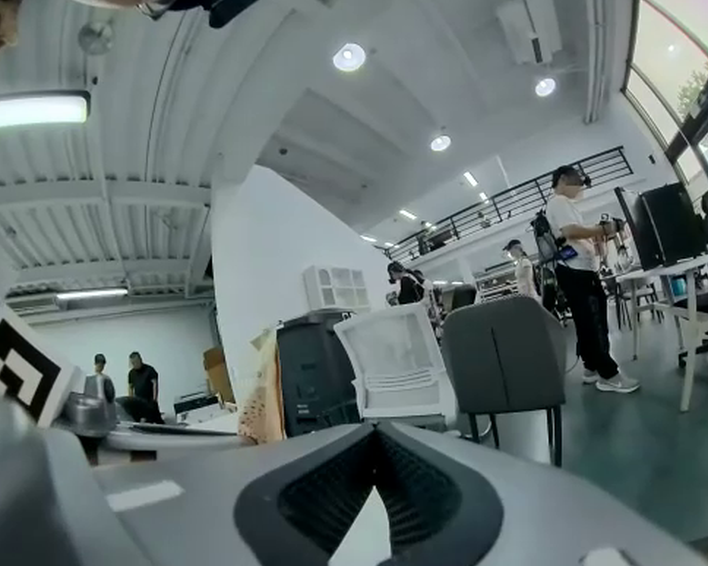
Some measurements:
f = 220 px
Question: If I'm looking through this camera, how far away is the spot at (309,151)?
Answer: Somewhere near 5161 mm.

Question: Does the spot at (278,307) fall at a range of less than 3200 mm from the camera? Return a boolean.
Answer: true

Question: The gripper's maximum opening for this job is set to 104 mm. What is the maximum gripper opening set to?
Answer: The maximum gripper opening is set to 104 mm.

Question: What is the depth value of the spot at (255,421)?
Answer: About 142 mm from the camera.

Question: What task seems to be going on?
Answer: Unclear; the gripper isn't holding any obvious object.

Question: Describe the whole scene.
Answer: A gripper is in the foreground of a large, bright indoor workspace with high ceilings and white walls. Chairs stand just beyond it, and several people are standing around the room, some near desks. A railing runs along an upper level, and there are large windows at the right.

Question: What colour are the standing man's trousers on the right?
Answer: His trousers are black.

